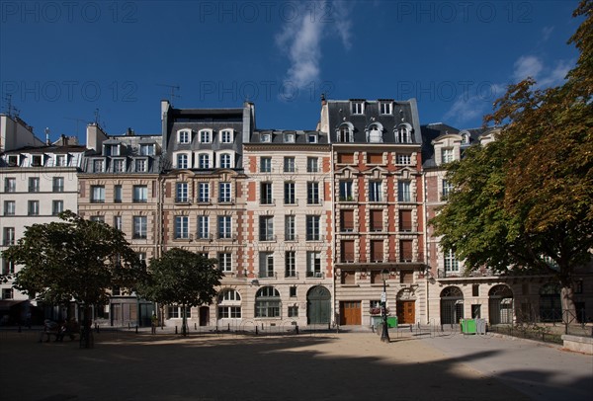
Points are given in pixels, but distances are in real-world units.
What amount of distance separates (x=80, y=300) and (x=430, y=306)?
2699 cm

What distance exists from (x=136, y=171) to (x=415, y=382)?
34.8 m

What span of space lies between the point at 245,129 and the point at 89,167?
1354 centimetres

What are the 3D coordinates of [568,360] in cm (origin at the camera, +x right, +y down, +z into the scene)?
(864, 510, 1661)

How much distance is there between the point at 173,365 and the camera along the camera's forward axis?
1762cm

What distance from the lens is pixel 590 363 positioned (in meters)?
15.7

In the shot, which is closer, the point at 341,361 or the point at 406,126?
the point at 341,361

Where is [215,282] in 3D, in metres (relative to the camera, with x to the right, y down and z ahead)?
(-5.07, 5.20, 32.97)

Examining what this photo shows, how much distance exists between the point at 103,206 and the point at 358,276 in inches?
849

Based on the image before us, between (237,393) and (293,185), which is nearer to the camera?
(237,393)

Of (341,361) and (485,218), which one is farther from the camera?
(485,218)

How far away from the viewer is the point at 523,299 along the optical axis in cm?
4116

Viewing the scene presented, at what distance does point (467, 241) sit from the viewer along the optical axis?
29281mm

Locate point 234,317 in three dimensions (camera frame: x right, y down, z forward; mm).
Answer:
(-4969, 9421, 42094)

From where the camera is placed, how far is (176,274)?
103 feet

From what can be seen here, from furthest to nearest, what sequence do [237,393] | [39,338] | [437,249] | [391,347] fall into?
[437,249]
[39,338]
[391,347]
[237,393]

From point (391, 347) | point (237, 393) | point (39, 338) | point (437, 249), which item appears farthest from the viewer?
point (437, 249)

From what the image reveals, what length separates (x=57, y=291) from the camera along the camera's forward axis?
24250 millimetres

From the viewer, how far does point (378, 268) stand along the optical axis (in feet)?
139

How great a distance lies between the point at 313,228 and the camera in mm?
43156

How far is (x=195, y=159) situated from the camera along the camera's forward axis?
44219 millimetres

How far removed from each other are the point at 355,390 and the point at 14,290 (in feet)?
131

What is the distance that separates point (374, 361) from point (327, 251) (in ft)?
79.9
